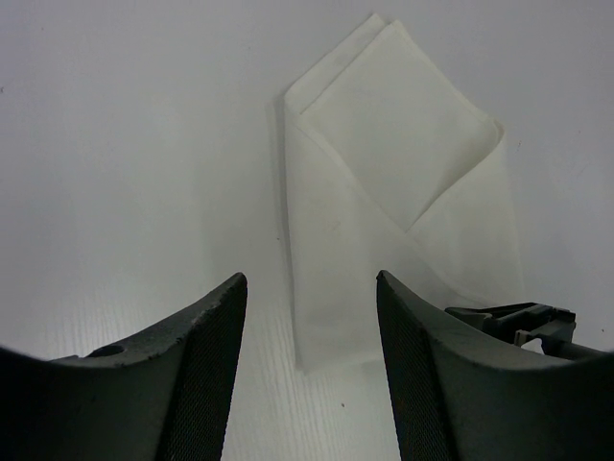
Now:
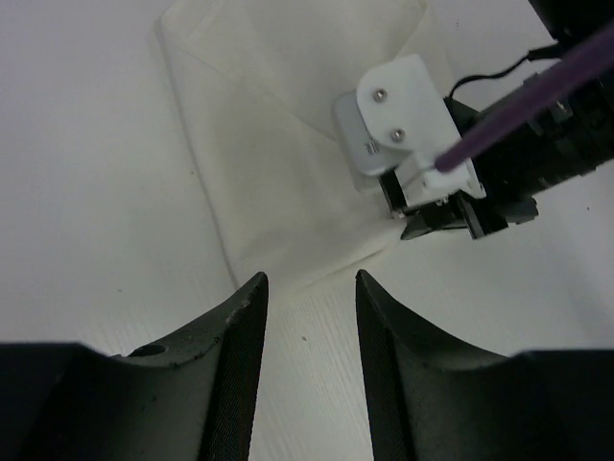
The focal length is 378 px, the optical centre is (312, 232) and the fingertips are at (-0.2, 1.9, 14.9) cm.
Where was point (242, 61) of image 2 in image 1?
[342, 147]
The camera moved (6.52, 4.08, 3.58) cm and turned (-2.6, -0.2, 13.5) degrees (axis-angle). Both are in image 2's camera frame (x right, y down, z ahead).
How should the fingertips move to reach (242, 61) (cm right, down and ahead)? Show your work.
Match in image 1: (342, 147)
Lens distortion: small
With the camera's turn undone = (342, 147) rotated by (2.6, 0.2, -13.5) degrees = (321, 124)
Disparity in x = 321 - 242 = 79 px
Pixels from centre = 321 - 312 = 9 px
Depth = (focal length × move right - pixels from centre × move ahead) / disparity = (378 × 6.52 - 9 × 3.58) / 79 = (2464.56 - 32.22) / 79 = 2432.34 / 79 = 30.8 cm
Right of the camera = (x - centre x) × depth / focal length = (242 - 312) × 30.8 / 378 = -5.7 cm
Down from the camera = (y - centre y) × depth / focal length = (61 - 232) × 30.8 / 378 = -13.9 cm
Offset = (right, down, depth) - fingertips = (-5.7, -13.9, 30.8) - (-0.2, 1.9, 14.9) = (-5.5, -15.8, 15.9) cm
Is that point where the fingertips would close? no
